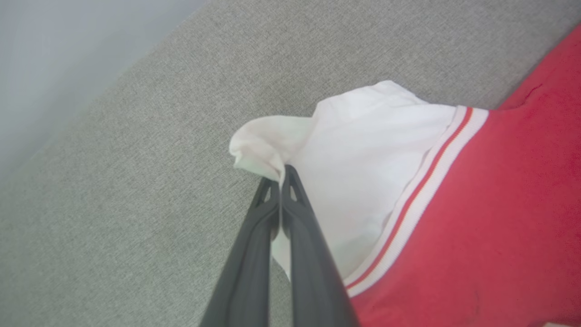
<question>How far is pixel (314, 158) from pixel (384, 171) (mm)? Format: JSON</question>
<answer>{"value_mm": 46}</answer>
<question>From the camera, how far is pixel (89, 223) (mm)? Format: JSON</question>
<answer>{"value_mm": 171}</answer>
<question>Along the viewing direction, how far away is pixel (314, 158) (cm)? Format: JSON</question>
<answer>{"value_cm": 14.8}</answer>
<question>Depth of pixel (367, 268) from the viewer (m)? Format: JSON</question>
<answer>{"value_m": 0.136}</answer>
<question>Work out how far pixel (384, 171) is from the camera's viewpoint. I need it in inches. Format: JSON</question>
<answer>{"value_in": 5.7}</answer>
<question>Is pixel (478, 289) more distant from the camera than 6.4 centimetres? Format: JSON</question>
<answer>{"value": true}</answer>
